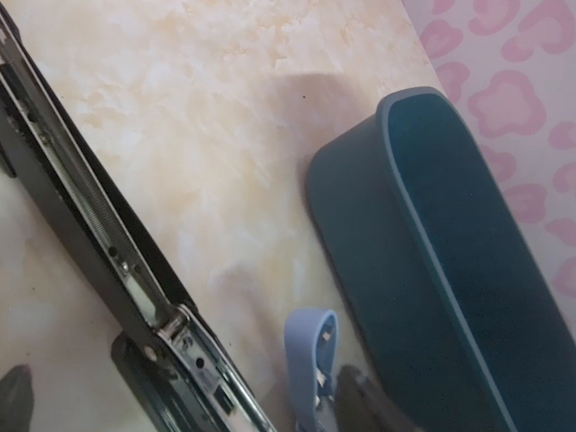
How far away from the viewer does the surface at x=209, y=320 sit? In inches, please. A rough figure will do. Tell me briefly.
From where the picture was taken, the surface at x=209, y=320 is about 7 in away.
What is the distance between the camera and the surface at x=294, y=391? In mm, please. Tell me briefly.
The camera sees the surface at x=294, y=391 at a depth of 181 mm.
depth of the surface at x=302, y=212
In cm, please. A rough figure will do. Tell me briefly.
In this image, the depth of the surface at x=302, y=212 is roughly 26 cm.
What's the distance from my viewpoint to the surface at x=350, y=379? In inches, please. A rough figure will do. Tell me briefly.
Relative to the camera, the surface at x=350, y=379 sits at a depth of 4 in.
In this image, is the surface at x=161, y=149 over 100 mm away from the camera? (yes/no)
Yes.
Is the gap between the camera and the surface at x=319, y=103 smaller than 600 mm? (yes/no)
Yes.
